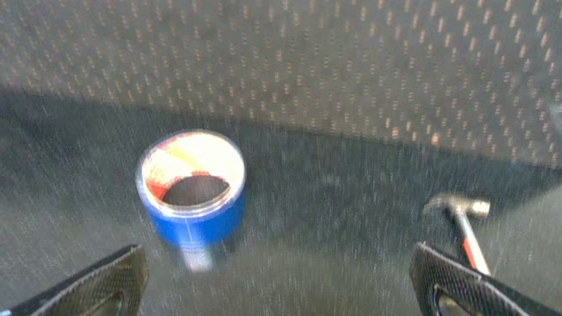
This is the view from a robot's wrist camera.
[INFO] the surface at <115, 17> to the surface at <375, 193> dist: 36.1 cm.
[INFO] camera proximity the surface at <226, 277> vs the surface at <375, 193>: The surface at <226, 277>.
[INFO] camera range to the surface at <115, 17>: 30.6 cm.
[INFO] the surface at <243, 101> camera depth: 35.4 cm.
